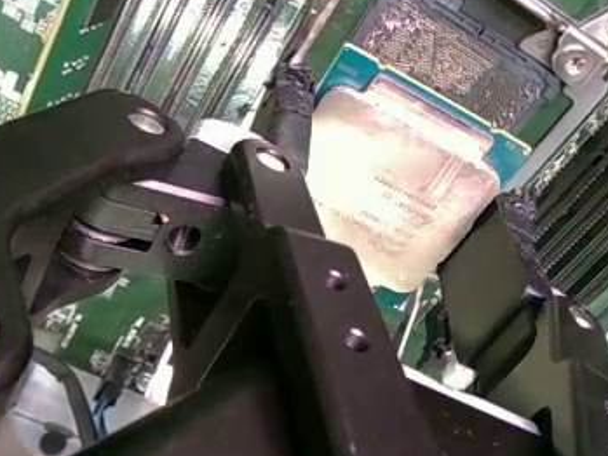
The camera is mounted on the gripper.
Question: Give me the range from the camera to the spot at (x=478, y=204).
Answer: about 0.146 m

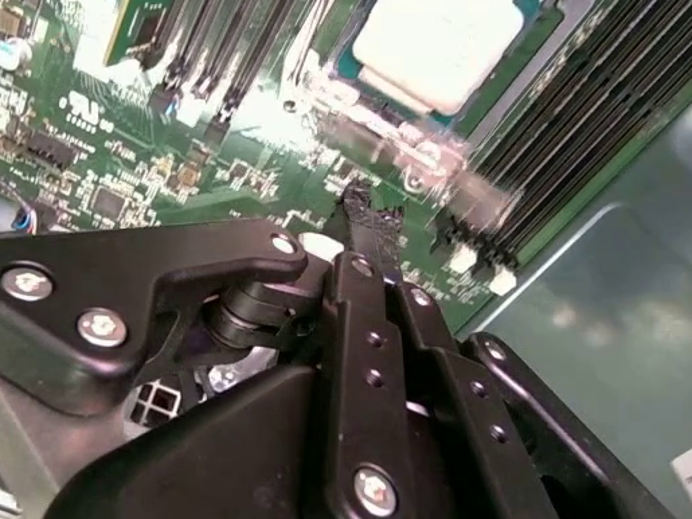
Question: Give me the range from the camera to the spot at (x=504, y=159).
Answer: about 0.201 m

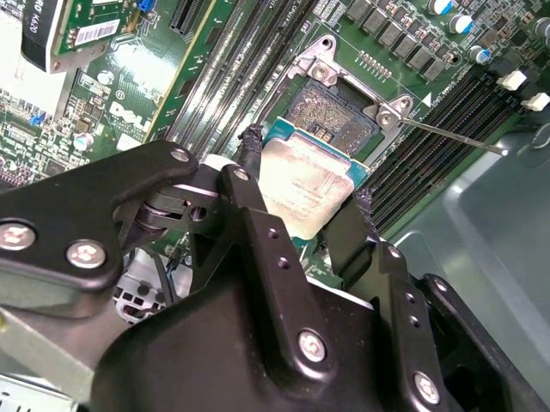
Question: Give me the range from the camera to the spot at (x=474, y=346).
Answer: about 0.091 m

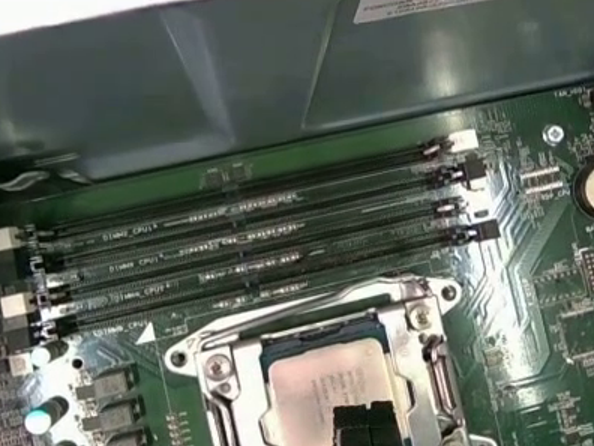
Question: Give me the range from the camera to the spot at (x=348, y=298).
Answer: about 0.203 m

